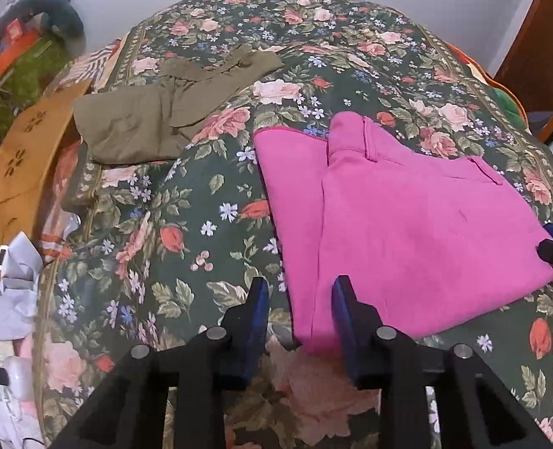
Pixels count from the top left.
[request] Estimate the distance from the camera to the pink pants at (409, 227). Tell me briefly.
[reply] Somewhere near 13.7 cm.
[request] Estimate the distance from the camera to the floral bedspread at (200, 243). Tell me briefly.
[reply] Somewhere near 16.6 cm.
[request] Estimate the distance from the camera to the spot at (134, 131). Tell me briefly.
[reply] Somewhere near 30.3 cm.
